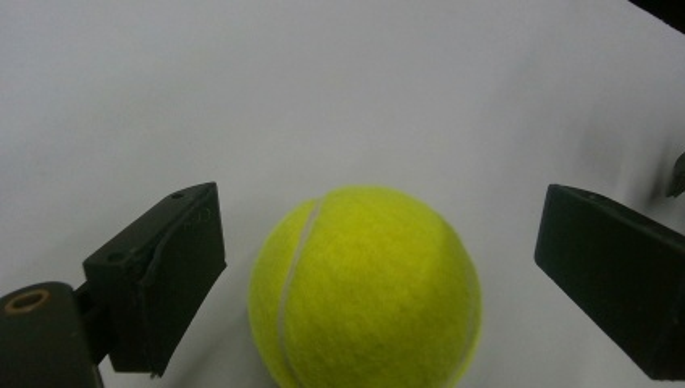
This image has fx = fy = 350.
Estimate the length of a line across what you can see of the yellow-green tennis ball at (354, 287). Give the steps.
Actual size ≈ 5.9 cm
Opposite edges: (251, 287), (479, 287)
Apparent size = 479 - 251 = 228 px
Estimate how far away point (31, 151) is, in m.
0.136
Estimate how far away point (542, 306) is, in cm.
15.8
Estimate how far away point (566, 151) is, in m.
0.207
